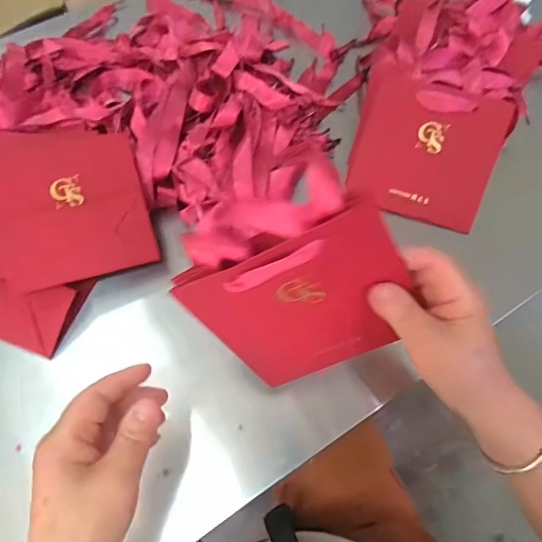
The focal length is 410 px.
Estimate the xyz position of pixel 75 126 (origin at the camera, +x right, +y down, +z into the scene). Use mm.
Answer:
(-231, -171, 481)

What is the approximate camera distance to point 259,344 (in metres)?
0.310

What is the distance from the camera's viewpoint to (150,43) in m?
0.566

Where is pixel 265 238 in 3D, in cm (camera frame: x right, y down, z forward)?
(-0.3, -2.0, 24.5)

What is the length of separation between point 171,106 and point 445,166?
0.313m

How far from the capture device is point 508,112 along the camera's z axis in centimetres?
42.2

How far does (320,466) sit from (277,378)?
0.660 feet

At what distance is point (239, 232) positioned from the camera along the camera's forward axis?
243mm

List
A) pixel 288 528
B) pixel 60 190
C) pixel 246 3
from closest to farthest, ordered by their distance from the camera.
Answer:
pixel 288 528 < pixel 60 190 < pixel 246 3

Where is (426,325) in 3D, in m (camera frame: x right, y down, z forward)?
(0.102, 0.036, 0.267)

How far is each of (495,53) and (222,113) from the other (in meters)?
0.326

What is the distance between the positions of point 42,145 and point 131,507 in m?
0.392

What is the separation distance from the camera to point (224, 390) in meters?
0.469

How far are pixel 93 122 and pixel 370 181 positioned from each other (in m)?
0.335

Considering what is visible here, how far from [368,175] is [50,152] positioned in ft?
1.160

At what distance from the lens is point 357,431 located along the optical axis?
47.9 cm

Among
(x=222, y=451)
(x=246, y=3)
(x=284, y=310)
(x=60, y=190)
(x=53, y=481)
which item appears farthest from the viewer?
(x=246, y=3)

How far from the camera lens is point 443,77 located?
45.2 centimetres

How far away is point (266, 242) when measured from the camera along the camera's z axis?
9.69 inches

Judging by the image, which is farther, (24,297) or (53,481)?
(24,297)

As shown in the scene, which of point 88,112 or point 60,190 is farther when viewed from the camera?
point 88,112

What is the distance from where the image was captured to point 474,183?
17.19 inches

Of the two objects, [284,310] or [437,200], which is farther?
[437,200]
